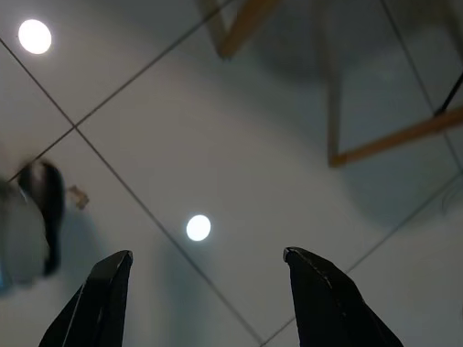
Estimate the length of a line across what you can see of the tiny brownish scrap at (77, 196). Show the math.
Physical span ≈ 4.7 cm
Edges: (70, 186), (85, 206)
Span in the image = √((85 - 70)² + (206 - 186)²) = 25 px
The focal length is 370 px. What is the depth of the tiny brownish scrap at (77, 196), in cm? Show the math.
Distance = focal length × physical span / span in the image = 370 × 4.7 / 25 = 69.6 cm
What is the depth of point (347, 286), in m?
0.087
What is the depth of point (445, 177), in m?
0.904
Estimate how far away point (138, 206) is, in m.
0.724
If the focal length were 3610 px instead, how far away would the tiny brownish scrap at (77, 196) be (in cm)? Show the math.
Distance = focal length × physical span / span in the image = 3610 × 4.7 / 25 = 678.7 cm
